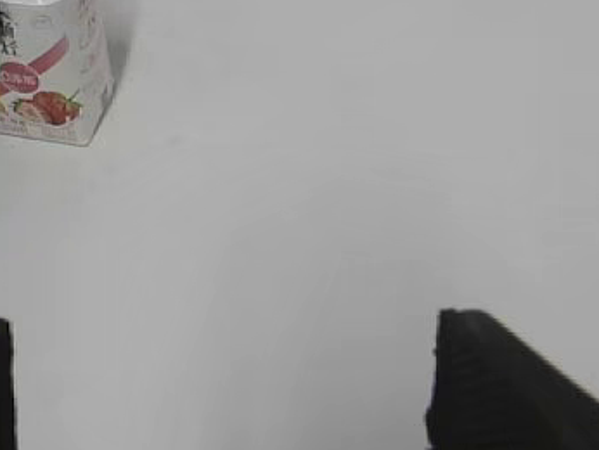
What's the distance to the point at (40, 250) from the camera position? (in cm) 40.7 cm
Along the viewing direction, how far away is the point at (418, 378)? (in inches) 14.8 in
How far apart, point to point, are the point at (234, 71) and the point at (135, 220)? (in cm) 11.2 cm
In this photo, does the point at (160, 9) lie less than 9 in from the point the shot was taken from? Nope
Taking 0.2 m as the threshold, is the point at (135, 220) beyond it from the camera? Yep
